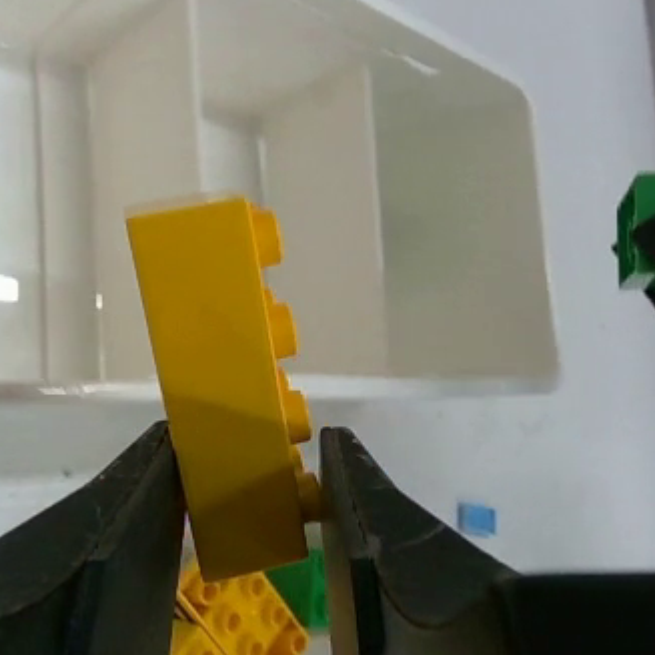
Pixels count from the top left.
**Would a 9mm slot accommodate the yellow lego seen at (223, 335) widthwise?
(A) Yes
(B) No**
(B) No

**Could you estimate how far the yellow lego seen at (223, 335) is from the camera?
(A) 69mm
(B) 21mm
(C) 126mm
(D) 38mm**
(C) 126mm

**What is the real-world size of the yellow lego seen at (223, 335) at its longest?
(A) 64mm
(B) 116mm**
(A) 64mm

